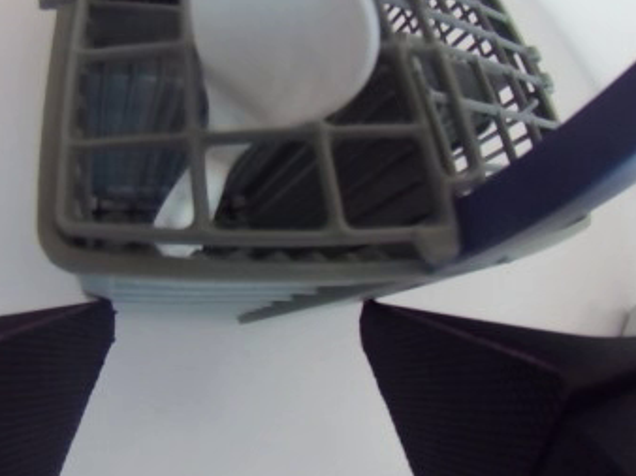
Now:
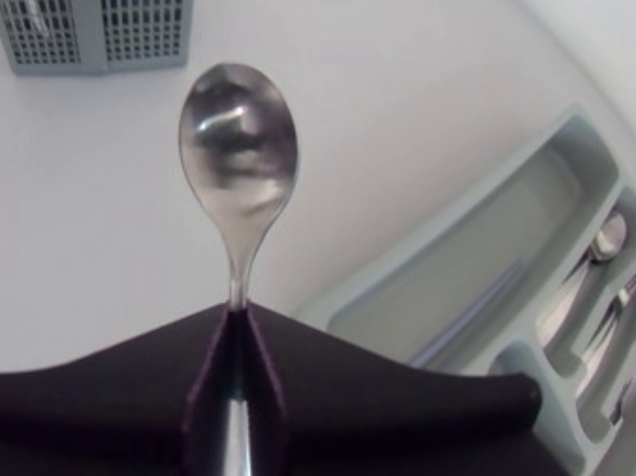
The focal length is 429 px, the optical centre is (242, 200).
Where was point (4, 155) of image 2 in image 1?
out of view
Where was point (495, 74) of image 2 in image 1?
[605, 220]
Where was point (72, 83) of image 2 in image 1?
[214, 332]
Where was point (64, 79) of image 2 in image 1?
[198, 322]
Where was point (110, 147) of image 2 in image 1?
[300, 452]
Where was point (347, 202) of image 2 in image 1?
hidden
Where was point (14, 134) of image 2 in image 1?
[132, 445]
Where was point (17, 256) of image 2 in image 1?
out of view
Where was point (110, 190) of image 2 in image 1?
out of view
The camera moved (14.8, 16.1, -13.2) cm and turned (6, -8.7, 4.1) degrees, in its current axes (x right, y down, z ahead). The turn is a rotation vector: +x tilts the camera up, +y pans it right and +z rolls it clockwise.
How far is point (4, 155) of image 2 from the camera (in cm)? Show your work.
Match in image 1: out of view, so can't triangulate
Estimated depth ≈ 26.3 cm
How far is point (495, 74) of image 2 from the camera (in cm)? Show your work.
Match in image 1: (605, 220)
Lens distortion: too large to triangulate
Estimated depth ≈ 39.5 cm
